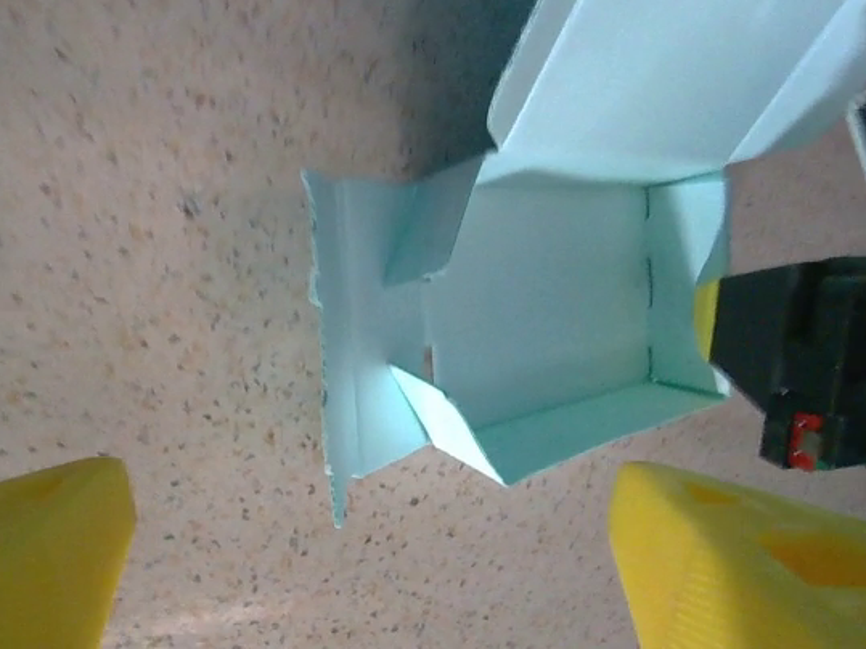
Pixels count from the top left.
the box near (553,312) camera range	0.272 m
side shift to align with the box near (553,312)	0.080 m right
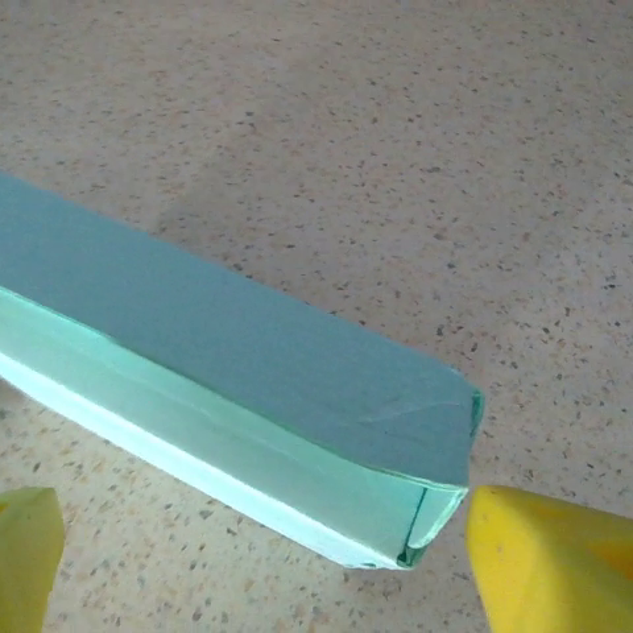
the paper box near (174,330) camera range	0.113 m
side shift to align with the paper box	0.019 m left
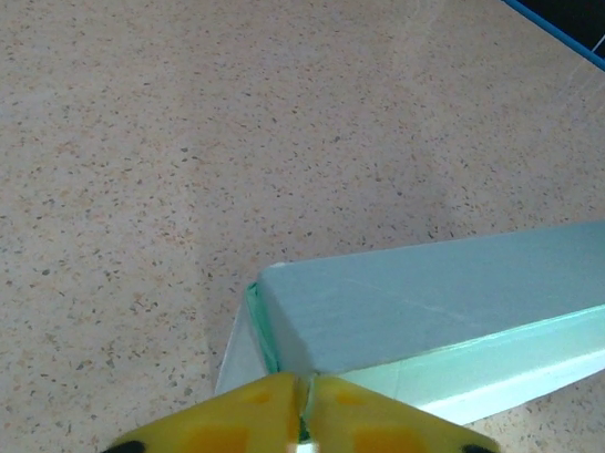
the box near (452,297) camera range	0.109 m
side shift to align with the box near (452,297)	0.038 m right
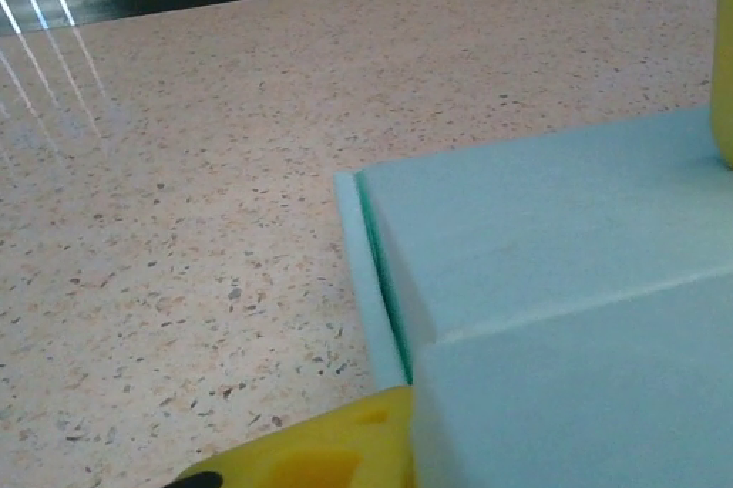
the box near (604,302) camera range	0.078 m
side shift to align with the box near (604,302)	0.021 m right
